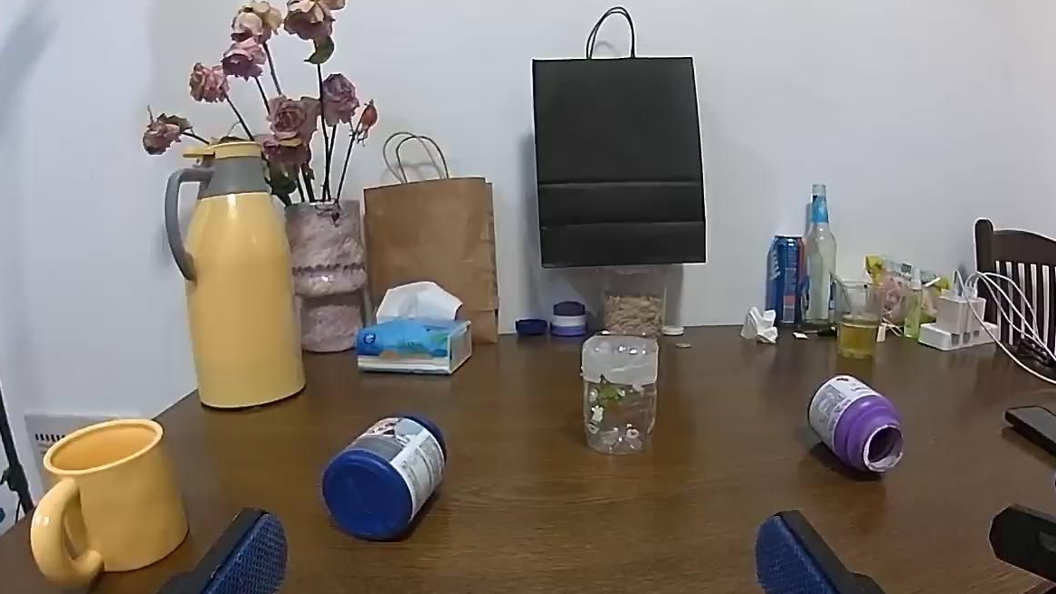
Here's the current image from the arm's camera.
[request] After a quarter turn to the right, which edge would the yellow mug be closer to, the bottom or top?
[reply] Top
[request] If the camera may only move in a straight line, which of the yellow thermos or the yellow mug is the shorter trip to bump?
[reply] The yellow mug
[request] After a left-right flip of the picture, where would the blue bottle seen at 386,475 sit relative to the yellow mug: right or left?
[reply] Left
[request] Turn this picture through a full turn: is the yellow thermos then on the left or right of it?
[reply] Left
